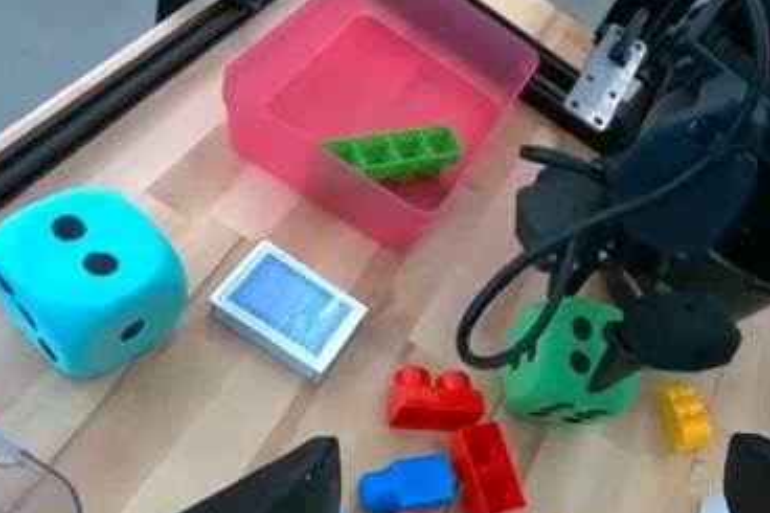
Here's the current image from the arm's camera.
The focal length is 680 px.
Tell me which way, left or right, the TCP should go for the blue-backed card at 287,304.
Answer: Left
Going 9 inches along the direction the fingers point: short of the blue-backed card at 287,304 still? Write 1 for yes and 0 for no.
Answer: 1
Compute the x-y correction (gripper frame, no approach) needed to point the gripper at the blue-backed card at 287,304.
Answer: 5.7 inches to the left, then 3.2 inches down
